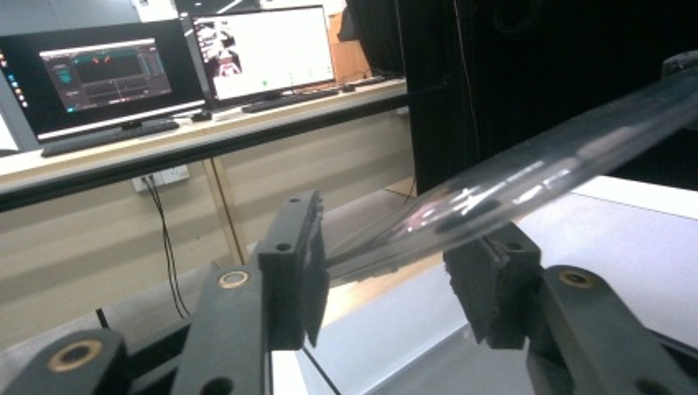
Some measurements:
Based on this photo, what's the distance between the point at [135, 249] and the point at [20, 18]? Report lengths in m.
3.06

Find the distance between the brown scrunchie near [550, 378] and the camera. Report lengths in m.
not visible

Tell me the distance from the viewpoint to the long desk near [204, 140]. Report lengths in m.
0.95

